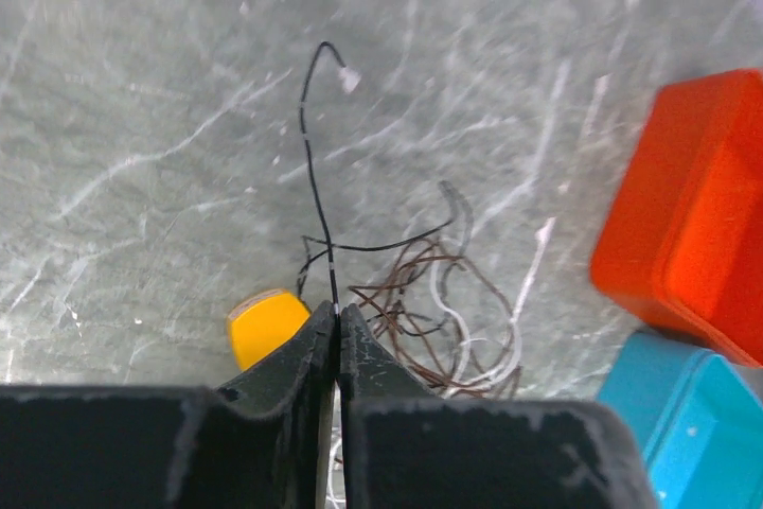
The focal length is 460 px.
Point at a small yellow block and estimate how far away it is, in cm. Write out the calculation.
Position in the image: (267, 318)
Opposite edges: (231, 345), (297, 298)
Apparent size = √((297 − 231)² + (345 − 298)²) = 81 px
True size ≈ 3.9 cm
Depth = focal length × true size / apparent size = 460 × 3.9 / 81 = 22.1 cm
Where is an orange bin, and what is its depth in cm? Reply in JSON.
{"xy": [701, 257], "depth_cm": 41.3}
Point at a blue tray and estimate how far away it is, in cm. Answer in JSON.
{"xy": [675, 391], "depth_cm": 33.2}
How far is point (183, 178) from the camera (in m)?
0.220
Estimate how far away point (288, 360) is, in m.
0.094
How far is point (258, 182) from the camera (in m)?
0.236
